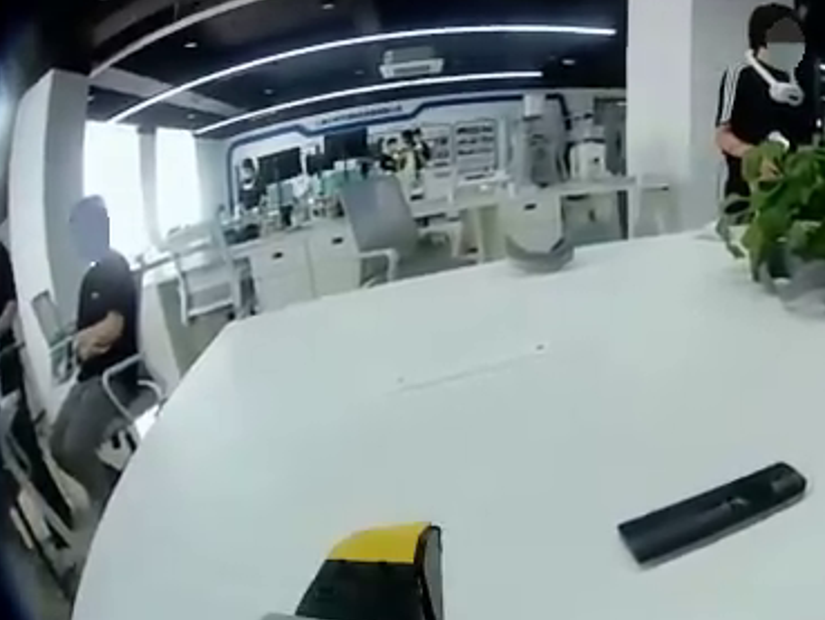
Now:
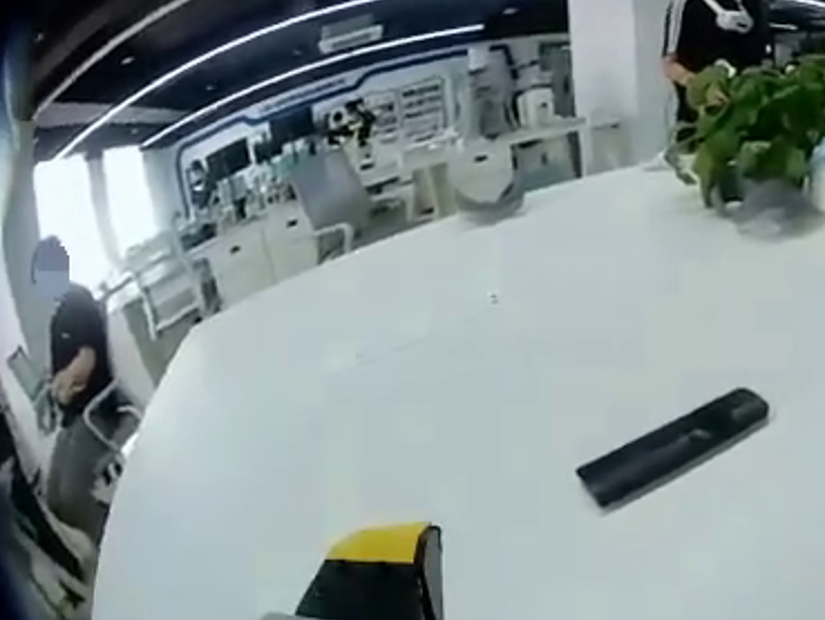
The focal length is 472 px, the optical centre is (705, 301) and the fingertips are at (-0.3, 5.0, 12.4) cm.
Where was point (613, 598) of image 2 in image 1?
out of view
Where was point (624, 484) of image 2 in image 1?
[664, 543]
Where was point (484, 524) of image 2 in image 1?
[516, 565]
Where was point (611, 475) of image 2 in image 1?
[651, 534]
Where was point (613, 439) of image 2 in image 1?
[656, 501]
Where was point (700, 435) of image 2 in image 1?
[740, 503]
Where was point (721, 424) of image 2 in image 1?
[760, 494]
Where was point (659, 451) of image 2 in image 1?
[699, 515]
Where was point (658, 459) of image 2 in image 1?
[698, 523]
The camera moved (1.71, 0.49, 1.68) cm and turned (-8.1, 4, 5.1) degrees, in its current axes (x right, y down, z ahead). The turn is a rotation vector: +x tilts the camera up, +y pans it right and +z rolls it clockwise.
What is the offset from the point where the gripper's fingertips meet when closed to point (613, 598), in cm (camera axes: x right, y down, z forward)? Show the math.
Match in image 1: out of view, so can't triangulate
Estimated depth: about 22.5 cm
Right of the camera: about -5.2 cm
Down from the camera: about 16.8 cm
From the fingertips = (right, down, depth) - fingertips = (-5.2, 16.8, 22.5) - (-0.3, 5.0, 12.4) = (-4.9, 11.8, 10.1) cm
Is that point where the fingertips would close? no
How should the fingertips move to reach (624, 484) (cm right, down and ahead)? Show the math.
Match in image 1: (664, 543)
Lens distortion: too large to triangulate
Estimated depth: about 29.7 cm
Right of the camera: about -5.4 cm
Down from the camera: about 12.3 cm
From the fingertips = (right, down, depth) - fingertips = (-5.4, 12.3, 29.7) - (-0.3, 5.0, 12.4) = (-5.1, 7.3, 17.3) cm
Is that point where the fingertips would close? no
